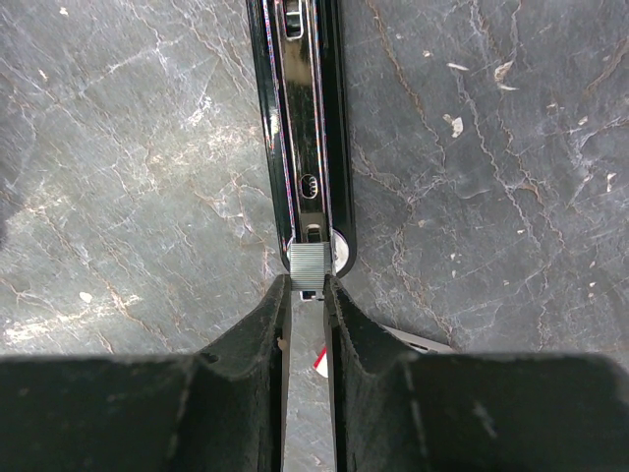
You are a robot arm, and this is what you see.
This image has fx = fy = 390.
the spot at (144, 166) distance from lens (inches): 7
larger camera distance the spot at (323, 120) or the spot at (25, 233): spot at (25, 233)
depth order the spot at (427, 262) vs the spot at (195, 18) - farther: spot at (427, 262)
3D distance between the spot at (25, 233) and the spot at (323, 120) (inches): 6
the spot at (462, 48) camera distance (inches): 6
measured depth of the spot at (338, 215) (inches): 6
